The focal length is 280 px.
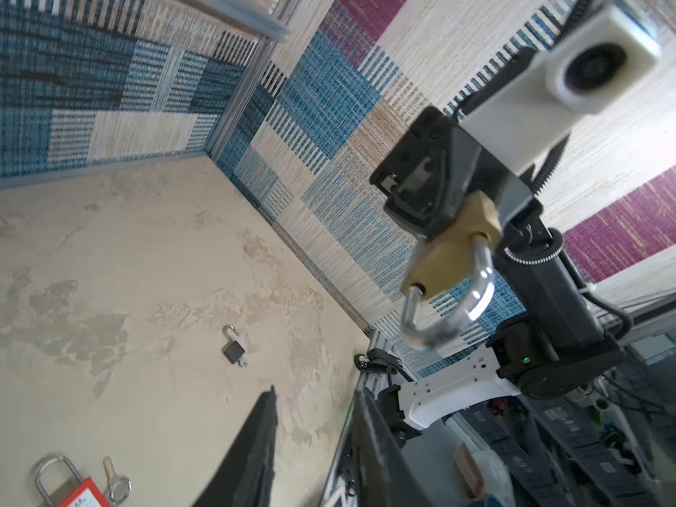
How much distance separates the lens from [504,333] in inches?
18.10

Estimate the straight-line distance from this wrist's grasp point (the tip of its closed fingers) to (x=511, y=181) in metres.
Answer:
0.16

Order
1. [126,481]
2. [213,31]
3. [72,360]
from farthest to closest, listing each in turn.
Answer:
[213,31] > [72,360] > [126,481]

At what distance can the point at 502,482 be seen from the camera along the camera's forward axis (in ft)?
2.79

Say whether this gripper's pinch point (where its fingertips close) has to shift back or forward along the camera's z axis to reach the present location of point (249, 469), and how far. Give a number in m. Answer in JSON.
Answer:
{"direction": "back", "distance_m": 0.031}

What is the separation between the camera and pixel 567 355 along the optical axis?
393 mm

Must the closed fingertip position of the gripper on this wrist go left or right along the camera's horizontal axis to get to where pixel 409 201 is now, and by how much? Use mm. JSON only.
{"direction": "right", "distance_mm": 54}

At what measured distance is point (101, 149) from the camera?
0.55 meters

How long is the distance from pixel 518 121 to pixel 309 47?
656 millimetres

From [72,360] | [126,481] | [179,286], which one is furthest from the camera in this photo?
[179,286]

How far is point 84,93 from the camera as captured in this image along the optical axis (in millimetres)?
444

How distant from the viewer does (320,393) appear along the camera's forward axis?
620mm

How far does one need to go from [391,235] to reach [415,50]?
0.40 metres

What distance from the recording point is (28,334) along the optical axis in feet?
1.12

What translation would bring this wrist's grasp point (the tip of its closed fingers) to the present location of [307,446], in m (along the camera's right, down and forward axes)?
(-0.050, 0.284, 0.436)

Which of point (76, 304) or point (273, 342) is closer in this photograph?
point (76, 304)

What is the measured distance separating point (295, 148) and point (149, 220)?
40.6 centimetres

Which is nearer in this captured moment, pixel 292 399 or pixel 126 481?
pixel 126 481

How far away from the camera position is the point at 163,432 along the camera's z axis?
39.0 cm

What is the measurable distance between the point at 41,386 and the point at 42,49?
428 millimetres

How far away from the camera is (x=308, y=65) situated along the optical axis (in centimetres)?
68.7

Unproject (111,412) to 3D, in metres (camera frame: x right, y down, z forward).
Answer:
(-0.302, 0.198, 0.361)

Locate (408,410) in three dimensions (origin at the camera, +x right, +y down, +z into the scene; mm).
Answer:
(120, 256, 517)

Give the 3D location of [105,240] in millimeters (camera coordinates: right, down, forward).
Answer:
(-415, -23, 473)

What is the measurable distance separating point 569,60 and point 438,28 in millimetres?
565

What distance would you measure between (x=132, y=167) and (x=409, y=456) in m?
0.89

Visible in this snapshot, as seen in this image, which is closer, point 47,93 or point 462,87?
point 47,93
